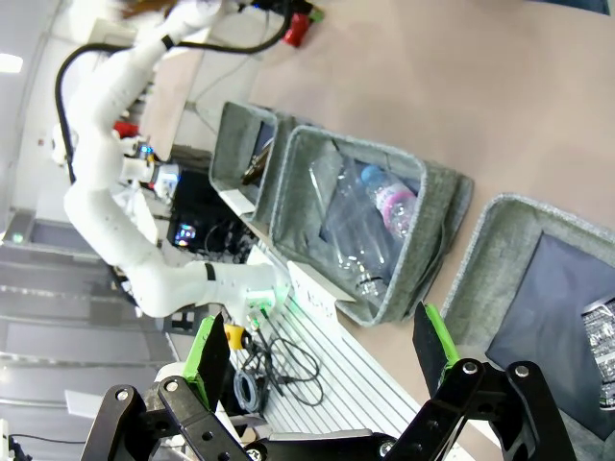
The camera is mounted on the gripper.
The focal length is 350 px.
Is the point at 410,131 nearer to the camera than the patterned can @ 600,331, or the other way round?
the patterned can @ 600,331

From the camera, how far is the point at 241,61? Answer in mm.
1828 millimetres

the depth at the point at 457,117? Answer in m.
0.45 metres

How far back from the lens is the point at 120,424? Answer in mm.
81 millimetres

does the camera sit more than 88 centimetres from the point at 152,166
yes

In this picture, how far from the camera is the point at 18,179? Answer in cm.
389 centimetres

